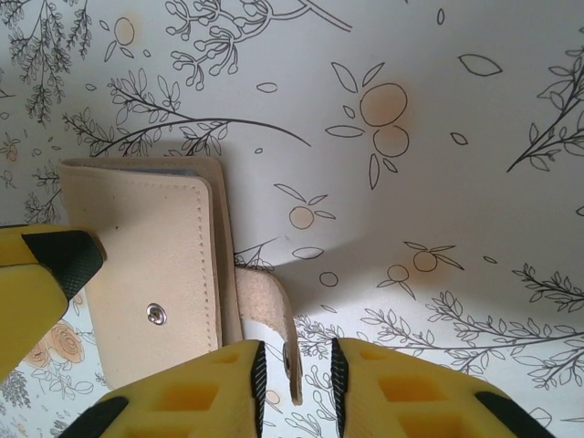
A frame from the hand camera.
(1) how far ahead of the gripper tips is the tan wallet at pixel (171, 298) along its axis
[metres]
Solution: That'd be 0.034 metres.
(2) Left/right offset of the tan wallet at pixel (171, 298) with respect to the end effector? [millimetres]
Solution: 45 millimetres to the left, approximately.
